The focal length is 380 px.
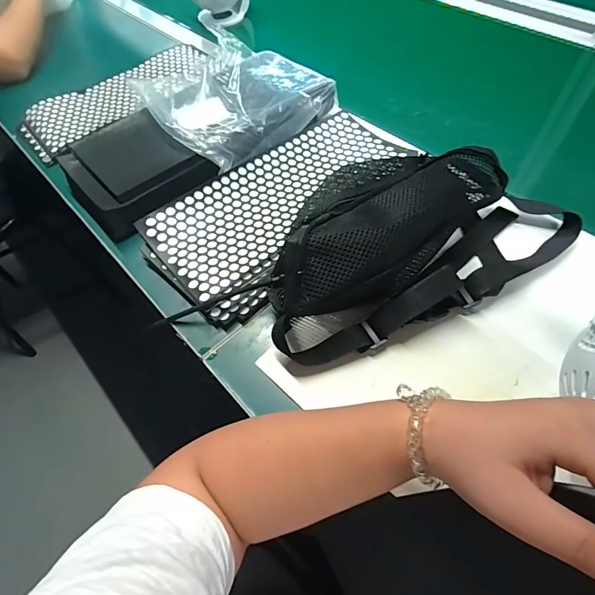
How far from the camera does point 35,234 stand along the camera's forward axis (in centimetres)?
131.2

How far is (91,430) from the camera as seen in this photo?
113.1 cm

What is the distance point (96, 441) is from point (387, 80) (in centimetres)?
129.1

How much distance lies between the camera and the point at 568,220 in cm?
41.2

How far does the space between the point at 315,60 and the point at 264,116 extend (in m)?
0.675

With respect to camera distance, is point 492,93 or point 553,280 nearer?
point 553,280

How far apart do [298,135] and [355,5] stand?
2.268ft

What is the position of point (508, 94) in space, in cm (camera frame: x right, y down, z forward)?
(44.2, -42.7, 79.6)

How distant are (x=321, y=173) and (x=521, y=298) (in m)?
0.269

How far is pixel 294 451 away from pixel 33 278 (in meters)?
1.368

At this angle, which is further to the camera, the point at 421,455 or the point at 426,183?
the point at 426,183

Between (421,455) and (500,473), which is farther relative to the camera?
(421,455)

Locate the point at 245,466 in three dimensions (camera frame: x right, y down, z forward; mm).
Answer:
(-35, 113, 254)

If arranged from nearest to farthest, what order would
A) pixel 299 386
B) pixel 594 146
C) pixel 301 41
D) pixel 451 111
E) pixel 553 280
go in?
pixel 299 386 < pixel 553 280 < pixel 594 146 < pixel 451 111 < pixel 301 41

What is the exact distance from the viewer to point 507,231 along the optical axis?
42.2cm

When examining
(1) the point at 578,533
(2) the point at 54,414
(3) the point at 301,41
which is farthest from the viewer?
(2) the point at 54,414

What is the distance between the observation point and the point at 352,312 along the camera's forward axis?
374mm

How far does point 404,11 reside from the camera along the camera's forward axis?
35.18 inches

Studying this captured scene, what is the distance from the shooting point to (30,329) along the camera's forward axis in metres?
1.228

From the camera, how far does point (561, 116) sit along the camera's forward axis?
0.774 m

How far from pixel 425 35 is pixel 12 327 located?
4.764 ft

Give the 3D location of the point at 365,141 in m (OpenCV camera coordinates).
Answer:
(0.091, -0.208, 0.506)

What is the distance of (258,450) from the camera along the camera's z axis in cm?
25.5
